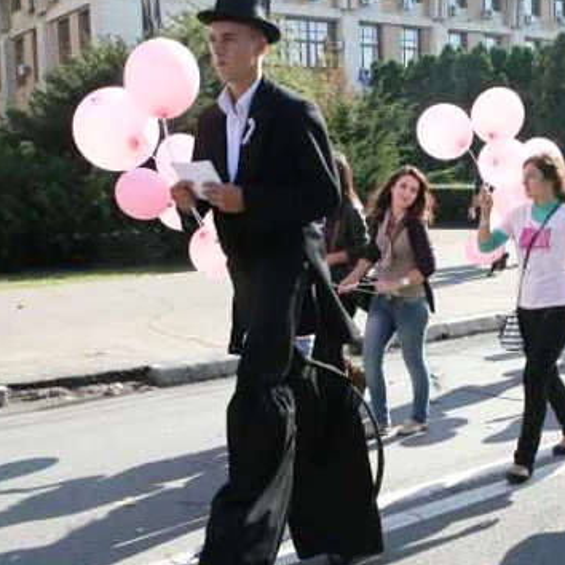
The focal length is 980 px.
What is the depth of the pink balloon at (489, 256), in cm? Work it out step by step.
Edges: (467, 236), (505, 251)
Real span: about 25.2 cm
Apparent span = sqrt((505 - 467)^2 + (251 - 236)^2) = 41 px
Depth = focal length * real span / apparent span = 980 * 25.2 / 41 = 602.3 cm
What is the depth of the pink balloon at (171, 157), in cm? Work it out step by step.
Edges: (189, 134), (161, 174)
Real span: about 26.4 cm
Apparent span = sqrt((189 - 161)^2 + (174 - 134)^2) = 49 px
Depth = focal length * real span / apparent span = 980 * 26.4 / 49 = 528.0 cm
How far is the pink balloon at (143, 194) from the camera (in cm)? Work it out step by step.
Edges: (114, 194), (170, 194)
Real span: about 29.2 cm
Apparent span = 170 - 114 = 56 px
Depth = focal length * real span / apparent span = 980 * 29.2 / 56 = 511.0 cm
